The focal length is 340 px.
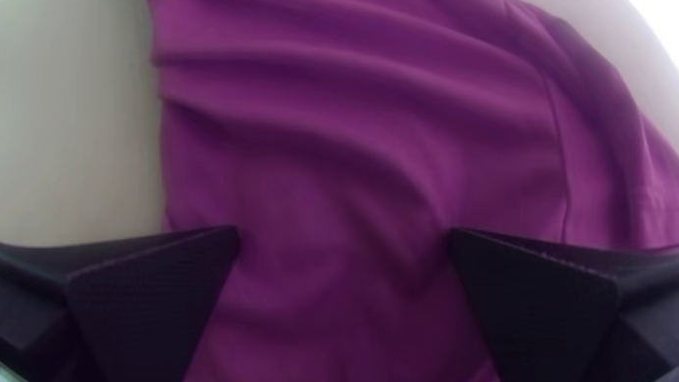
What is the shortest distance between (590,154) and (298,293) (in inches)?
4.46

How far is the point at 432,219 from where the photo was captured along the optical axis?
10.1 centimetres

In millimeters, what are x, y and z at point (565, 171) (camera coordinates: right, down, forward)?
(78, -5, 99)

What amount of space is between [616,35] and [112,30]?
0.311 meters

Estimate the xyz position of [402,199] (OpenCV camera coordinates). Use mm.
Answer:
(19, 3, 100)

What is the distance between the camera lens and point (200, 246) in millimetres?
81

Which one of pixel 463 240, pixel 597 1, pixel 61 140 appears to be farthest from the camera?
pixel 597 1

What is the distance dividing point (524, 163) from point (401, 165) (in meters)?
0.044

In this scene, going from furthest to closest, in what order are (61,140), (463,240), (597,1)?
(597,1) → (61,140) → (463,240)

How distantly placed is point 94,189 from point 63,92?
0.201 ft

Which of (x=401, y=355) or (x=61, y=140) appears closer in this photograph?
(x=401, y=355)

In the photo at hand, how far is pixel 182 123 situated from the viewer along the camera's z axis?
0.104 metres

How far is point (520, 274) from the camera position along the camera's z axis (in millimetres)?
67

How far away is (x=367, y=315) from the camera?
99mm

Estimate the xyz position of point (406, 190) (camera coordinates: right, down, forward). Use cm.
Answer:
(2.0, 0.0, 10.0)

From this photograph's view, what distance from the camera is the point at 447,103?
0.338ft

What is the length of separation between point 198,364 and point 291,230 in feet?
0.181

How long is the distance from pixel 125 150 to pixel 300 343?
0.103 meters

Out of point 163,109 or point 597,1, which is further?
point 597,1

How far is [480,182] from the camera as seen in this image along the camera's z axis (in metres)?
0.105

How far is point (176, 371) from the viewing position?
0.070 meters

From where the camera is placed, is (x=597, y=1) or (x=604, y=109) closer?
(x=604, y=109)

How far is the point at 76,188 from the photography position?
0.118 meters
